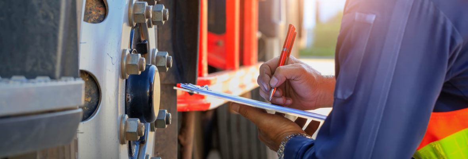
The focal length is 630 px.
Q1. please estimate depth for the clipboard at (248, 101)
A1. 109.2 cm

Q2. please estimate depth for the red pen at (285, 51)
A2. 124.4 cm

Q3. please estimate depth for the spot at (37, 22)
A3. 73.9 cm

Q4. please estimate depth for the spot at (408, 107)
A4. 89.0 cm

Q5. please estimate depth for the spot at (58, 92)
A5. 73.3 cm

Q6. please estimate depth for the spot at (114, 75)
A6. 92.2 cm

